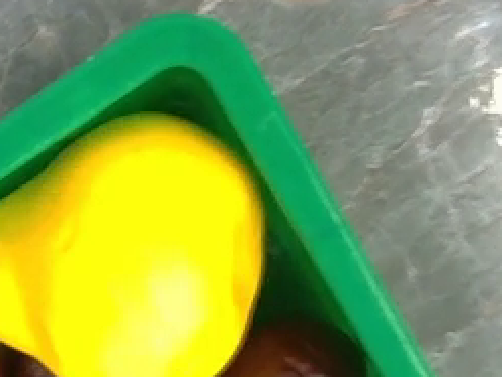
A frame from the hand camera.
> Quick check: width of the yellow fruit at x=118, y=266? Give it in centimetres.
7.0 centimetres
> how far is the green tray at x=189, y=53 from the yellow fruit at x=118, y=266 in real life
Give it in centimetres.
5.1 centimetres
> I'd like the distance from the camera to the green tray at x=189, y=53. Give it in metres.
0.179 metres
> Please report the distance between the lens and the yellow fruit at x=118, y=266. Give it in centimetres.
18.6 centimetres
